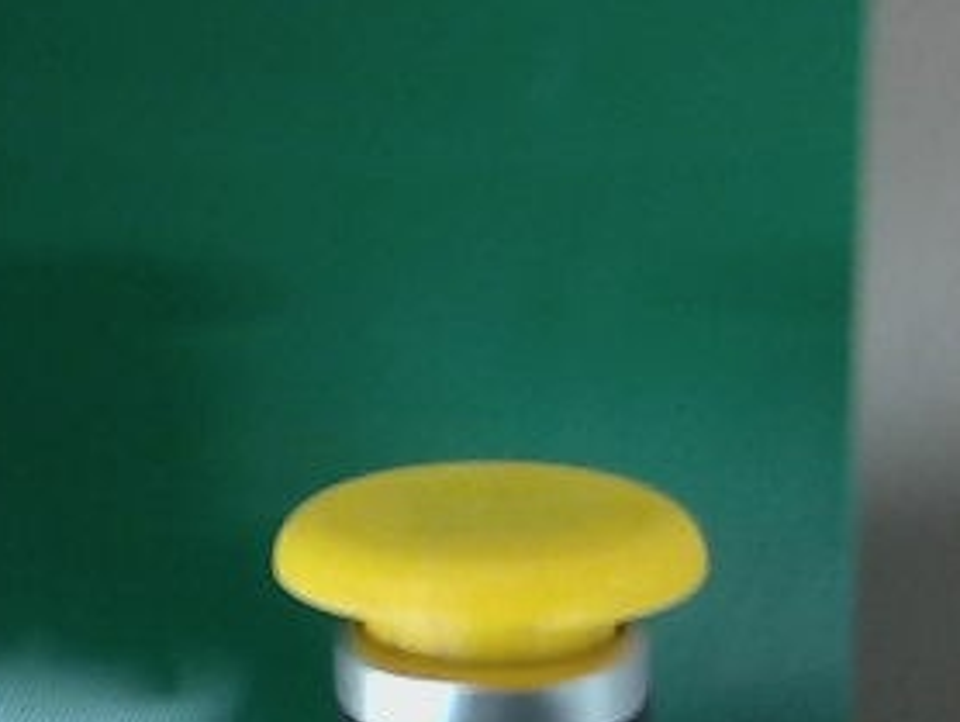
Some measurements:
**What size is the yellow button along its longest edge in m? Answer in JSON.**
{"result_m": 0.039}

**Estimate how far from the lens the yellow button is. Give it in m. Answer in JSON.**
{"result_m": 0.136}

